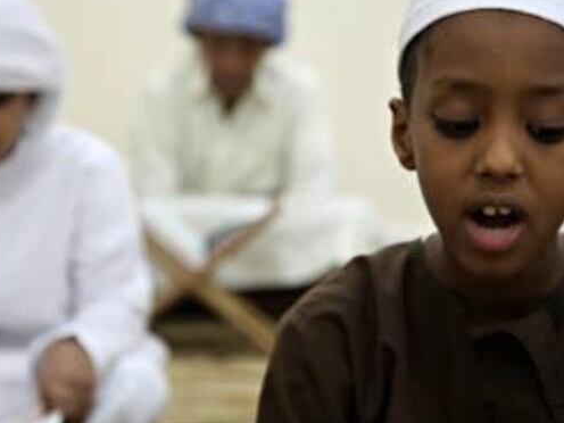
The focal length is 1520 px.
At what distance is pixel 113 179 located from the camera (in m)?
2.84

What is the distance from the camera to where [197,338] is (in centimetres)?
443

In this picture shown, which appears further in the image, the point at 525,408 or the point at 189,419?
the point at 189,419

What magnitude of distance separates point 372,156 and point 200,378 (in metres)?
2.04

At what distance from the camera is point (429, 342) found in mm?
1488

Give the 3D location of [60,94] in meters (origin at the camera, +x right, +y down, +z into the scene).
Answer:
(-0.40, -0.21, 2.78)

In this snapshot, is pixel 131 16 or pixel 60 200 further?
pixel 131 16

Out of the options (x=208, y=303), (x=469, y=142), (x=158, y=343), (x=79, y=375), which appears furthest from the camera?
(x=208, y=303)

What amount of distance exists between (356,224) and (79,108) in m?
1.60

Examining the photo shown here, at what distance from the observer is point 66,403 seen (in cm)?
256

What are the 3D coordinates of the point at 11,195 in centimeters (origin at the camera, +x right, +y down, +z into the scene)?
(-50, -3, 279)

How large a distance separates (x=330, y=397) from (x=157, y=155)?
3402 millimetres

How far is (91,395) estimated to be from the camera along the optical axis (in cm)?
261

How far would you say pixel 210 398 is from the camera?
3612 mm

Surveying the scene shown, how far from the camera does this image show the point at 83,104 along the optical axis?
5.71 meters

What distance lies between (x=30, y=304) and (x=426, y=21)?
4.94 ft

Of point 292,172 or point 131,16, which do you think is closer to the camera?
point 292,172

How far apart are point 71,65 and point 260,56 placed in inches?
45.8

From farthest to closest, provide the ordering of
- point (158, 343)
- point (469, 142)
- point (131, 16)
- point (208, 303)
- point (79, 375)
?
point (131, 16) > point (208, 303) > point (158, 343) > point (79, 375) > point (469, 142)

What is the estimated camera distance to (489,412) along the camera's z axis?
1.45 meters

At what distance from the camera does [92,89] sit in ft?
18.7

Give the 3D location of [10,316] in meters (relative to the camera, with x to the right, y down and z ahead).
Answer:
(-0.49, 0.19, 2.74)

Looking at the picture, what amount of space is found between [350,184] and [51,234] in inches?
121
